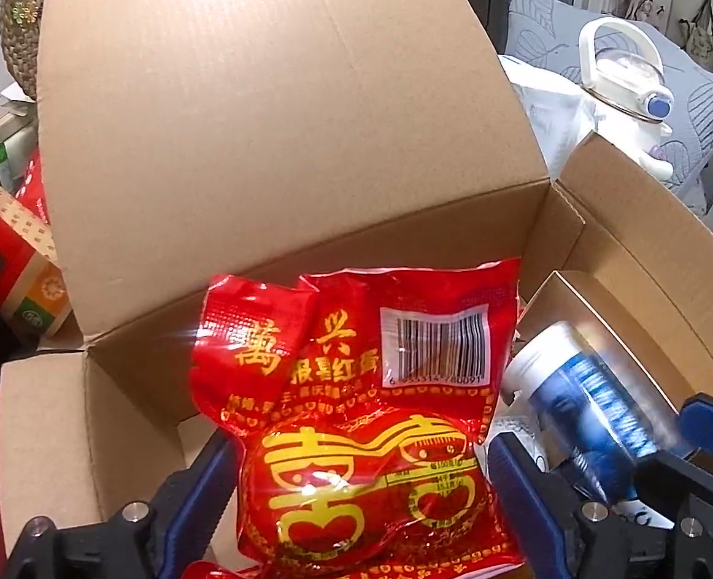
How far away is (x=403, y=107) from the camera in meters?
0.147

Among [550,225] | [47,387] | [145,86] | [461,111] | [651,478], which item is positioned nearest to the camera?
[651,478]

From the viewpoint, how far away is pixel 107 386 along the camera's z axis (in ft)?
0.411

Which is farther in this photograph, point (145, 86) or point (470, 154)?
point (470, 154)

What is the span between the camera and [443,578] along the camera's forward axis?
0.229 feet

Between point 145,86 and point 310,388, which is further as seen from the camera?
point 145,86

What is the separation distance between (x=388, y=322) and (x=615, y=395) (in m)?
0.089

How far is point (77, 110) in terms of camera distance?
4.49 inches

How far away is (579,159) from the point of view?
152mm

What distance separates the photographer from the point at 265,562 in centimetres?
6.6

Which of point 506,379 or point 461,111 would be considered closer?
point 506,379

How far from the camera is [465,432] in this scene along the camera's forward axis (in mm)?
91

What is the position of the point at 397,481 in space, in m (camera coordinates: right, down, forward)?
(0.009, 0.042, 0.075)

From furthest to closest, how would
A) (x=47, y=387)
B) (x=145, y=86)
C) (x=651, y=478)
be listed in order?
(x=145, y=86), (x=47, y=387), (x=651, y=478)

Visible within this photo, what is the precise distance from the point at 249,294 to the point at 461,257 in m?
0.121

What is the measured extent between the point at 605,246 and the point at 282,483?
6.69 inches

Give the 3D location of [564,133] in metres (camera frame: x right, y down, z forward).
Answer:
(0.150, -0.118, 0.228)

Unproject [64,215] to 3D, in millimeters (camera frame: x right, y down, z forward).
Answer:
(-114, -33, 113)

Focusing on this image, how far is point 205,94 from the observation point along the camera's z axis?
0.128 m

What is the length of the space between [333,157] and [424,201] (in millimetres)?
40

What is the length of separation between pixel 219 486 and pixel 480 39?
0.222 m

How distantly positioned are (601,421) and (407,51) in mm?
171

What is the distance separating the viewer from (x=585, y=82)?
0.236 meters
